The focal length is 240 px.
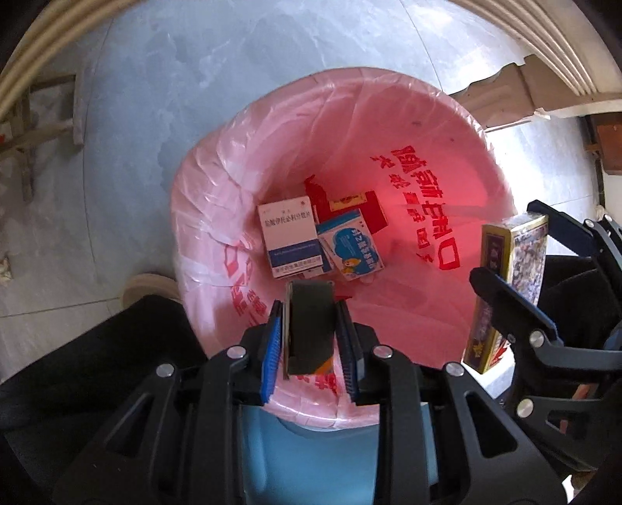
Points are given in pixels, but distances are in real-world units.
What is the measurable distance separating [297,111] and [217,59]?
1.231 feet

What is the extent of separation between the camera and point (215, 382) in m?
0.060

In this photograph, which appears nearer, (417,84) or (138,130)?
(417,84)

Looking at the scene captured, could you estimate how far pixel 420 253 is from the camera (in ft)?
0.893

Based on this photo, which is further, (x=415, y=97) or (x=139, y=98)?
(x=139, y=98)

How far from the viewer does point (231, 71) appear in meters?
0.322

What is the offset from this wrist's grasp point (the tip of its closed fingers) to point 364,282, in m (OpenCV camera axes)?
(0.078, 0.013, 0.207)

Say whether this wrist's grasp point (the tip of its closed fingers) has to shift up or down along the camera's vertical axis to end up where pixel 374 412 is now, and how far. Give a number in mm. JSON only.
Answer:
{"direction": "down", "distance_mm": 94}

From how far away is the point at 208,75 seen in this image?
31.5 centimetres

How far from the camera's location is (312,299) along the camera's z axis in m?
0.116

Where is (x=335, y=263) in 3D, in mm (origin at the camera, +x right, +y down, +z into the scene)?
(33, 18, 318)

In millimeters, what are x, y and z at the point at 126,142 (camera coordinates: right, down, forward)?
(-336, -195, 305)

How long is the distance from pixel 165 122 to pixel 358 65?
0.377 metres

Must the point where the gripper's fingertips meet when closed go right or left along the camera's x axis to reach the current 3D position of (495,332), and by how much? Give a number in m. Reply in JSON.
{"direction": "right", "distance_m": 0.096}

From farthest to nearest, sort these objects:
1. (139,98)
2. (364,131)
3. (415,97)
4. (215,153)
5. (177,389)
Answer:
(139,98) > (364,131) > (415,97) > (215,153) > (177,389)

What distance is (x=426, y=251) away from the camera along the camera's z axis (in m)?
0.264

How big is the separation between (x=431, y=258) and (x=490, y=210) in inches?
4.02

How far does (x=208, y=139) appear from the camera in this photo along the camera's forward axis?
99mm

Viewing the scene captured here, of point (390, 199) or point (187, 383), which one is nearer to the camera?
point (187, 383)

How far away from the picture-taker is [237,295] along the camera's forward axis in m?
0.170

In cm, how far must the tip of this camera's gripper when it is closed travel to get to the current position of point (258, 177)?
10.0

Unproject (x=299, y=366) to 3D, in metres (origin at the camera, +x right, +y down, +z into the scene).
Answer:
(-0.006, 0.061, 0.113)

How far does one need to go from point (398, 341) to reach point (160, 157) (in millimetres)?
440

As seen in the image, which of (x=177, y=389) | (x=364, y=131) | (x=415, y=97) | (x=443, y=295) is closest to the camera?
(x=177, y=389)

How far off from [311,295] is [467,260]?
0.595 feet

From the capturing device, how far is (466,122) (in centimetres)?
12.8

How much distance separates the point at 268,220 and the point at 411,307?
0.616ft
